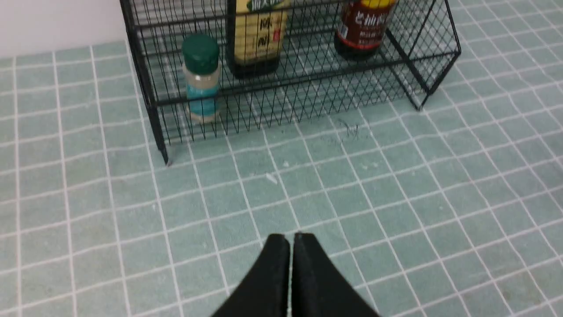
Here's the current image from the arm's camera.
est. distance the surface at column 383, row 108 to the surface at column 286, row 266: 49.6 centimeters
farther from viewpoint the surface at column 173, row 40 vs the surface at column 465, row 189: the surface at column 173, row 40
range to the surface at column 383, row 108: 56.0 centimeters
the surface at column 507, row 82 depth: 62.2 centimeters
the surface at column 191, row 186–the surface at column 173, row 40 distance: 24.0 centimeters
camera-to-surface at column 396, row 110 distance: 56.2 centimeters
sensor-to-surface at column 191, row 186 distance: 46.6 centimeters
